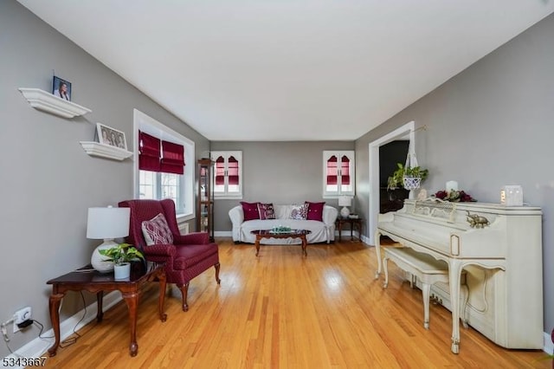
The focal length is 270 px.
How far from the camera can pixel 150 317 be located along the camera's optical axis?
248 centimetres

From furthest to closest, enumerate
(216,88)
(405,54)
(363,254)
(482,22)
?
(363,254)
(216,88)
(405,54)
(482,22)

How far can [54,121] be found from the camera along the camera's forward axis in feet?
6.81

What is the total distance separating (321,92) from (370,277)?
99.3 inches

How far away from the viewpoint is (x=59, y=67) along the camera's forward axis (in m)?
2.13

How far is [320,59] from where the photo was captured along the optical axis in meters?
2.54

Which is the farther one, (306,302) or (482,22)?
(306,302)

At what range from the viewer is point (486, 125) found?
2.52 meters

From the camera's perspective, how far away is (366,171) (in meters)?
5.81

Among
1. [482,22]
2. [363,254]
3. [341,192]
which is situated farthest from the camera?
[341,192]

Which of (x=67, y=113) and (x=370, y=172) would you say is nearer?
(x=67, y=113)

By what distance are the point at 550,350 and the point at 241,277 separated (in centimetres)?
297

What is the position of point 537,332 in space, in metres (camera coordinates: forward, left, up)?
(1.94, -1.90, -1.08)

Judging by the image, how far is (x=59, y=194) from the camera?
2123 millimetres

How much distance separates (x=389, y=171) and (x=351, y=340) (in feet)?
17.5

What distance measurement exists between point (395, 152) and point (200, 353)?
6.30m

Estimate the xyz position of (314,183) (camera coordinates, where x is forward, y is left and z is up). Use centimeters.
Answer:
(676, -96, 3)

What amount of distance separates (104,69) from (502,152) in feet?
12.6

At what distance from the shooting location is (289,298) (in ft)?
9.43

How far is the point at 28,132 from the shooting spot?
1.86 meters

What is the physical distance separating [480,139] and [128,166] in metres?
3.76

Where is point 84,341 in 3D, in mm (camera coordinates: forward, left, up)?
(2074, 1501, -1224)
